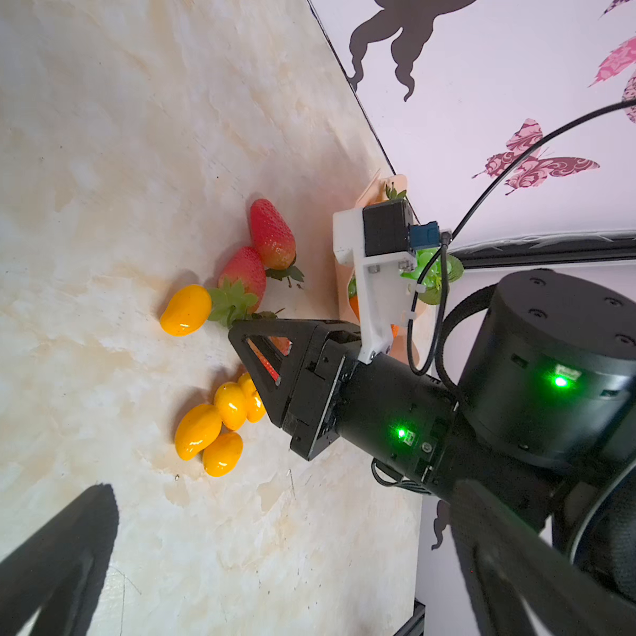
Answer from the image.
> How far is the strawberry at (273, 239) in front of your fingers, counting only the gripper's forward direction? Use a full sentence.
The gripper's remaining advance to be level with the strawberry at (273, 239) is 0.232 m.
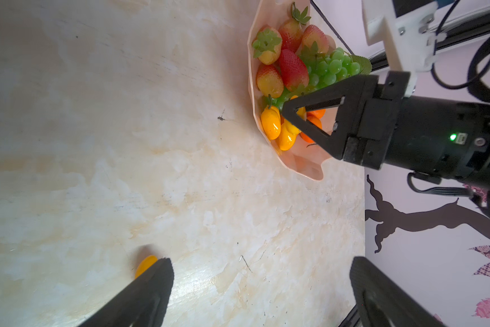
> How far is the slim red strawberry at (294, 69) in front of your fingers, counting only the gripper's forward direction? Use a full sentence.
The gripper's remaining advance to be level with the slim red strawberry at (294, 69) is 0.222 m.
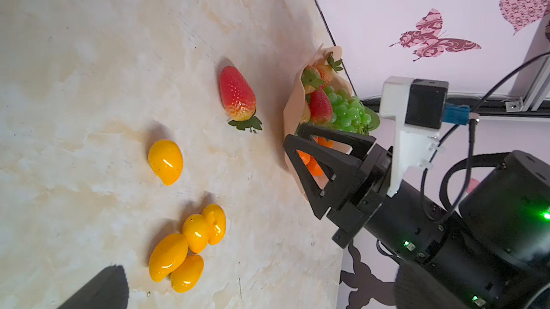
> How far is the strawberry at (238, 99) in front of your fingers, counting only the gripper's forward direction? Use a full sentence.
The gripper's remaining advance to be level with the strawberry at (238, 99) is 0.221 m.
